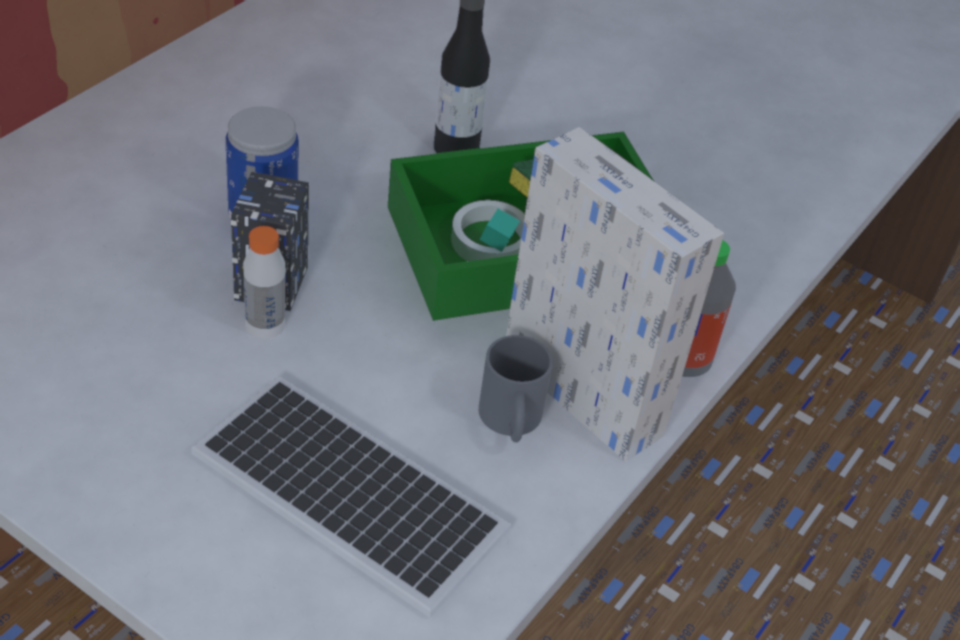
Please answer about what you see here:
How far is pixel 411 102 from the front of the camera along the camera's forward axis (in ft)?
6.048

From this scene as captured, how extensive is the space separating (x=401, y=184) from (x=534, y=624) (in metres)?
0.865

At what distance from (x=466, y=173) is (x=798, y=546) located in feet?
3.343

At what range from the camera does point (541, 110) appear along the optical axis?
1859mm

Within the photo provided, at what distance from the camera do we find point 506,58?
1.938 metres

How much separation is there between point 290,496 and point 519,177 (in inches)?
19.63

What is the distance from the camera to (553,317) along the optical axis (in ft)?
4.679

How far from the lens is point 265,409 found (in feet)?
4.655

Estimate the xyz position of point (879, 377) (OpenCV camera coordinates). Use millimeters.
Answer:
(759, 109, 2627)

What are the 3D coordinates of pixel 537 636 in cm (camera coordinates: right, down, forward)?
(8.9, 49.2, 215.1)

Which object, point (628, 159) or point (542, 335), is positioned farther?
point (628, 159)

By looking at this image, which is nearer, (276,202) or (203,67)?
(276,202)

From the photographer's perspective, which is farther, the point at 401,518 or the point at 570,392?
the point at 570,392

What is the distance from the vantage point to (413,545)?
1321 millimetres

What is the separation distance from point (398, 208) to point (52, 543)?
0.567 meters

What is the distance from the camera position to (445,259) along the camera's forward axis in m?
1.627

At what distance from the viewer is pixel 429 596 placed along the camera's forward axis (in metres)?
1.279

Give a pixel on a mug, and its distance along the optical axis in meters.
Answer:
(514,398), 1.407 meters
